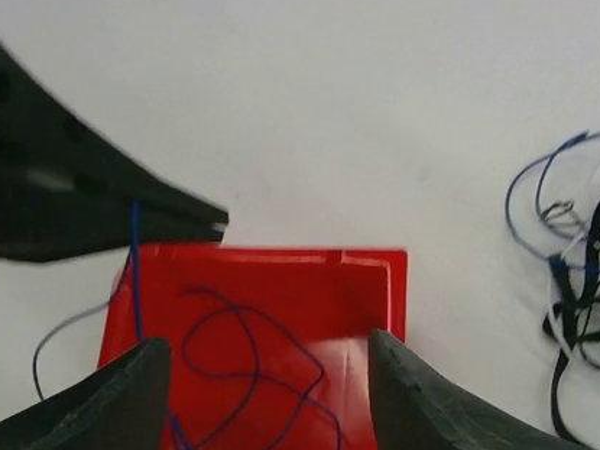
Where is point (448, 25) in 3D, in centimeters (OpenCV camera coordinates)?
(10.8, -14.5, 43.0)

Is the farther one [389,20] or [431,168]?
[389,20]

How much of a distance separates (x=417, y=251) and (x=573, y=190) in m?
0.102

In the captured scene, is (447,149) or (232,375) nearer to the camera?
(232,375)

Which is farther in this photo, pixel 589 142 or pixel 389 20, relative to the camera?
pixel 389 20

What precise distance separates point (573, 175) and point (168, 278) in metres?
0.255

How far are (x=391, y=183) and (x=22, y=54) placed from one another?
350mm

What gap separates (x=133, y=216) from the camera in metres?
0.194

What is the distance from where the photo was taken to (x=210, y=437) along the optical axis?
12.77 inches

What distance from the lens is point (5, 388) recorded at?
365 millimetres

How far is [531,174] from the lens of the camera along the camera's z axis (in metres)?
0.366

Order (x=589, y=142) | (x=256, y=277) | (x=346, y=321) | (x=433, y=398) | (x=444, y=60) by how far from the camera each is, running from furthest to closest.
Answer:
(x=444, y=60)
(x=589, y=142)
(x=346, y=321)
(x=256, y=277)
(x=433, y=398)

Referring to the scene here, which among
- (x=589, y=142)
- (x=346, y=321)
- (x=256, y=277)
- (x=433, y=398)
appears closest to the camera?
(x=433, y=398)

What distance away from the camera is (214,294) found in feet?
1.110

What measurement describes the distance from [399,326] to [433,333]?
3.12 inches

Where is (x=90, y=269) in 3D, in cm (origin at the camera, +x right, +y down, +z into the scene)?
(-14.6, 3.1, 39.3)

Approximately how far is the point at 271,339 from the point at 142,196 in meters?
0.172

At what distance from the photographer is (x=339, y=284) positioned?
30.0cm

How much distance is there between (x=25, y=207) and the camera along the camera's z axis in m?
0.158

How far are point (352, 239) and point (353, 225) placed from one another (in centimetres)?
1.0

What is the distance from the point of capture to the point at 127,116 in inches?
17.68

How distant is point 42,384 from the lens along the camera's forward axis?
0.361 m

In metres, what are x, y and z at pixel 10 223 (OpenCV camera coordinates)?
(-0.078, 0.000, 0.153)
